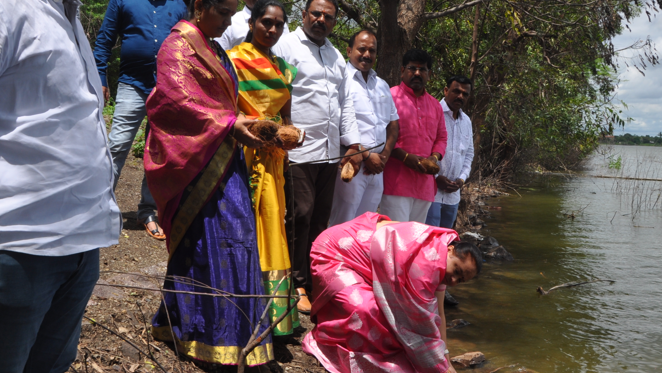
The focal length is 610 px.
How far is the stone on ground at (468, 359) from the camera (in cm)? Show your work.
Opposite edges: (450, 361), (485, 357)
Actual size ≈ 24.1 cm
Size in the image = √((485 - 450)² + (361 - 357)²) = 35 px
Depth = focal length · actual size / size in the image = 610 · 24.1 / 35 = 420.0 cm
